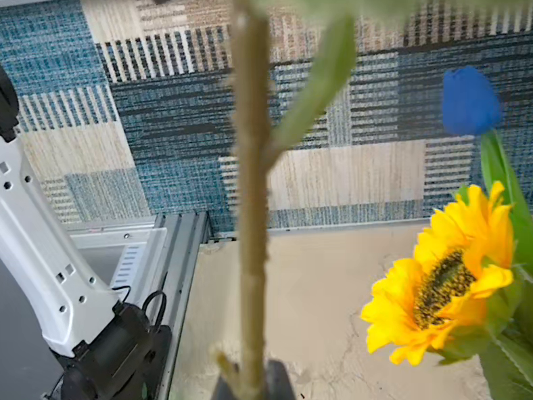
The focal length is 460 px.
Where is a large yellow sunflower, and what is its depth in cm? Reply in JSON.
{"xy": [437, 287], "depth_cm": 21.8}
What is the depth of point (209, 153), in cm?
74.3
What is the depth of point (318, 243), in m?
0.70
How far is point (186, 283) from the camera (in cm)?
67.5
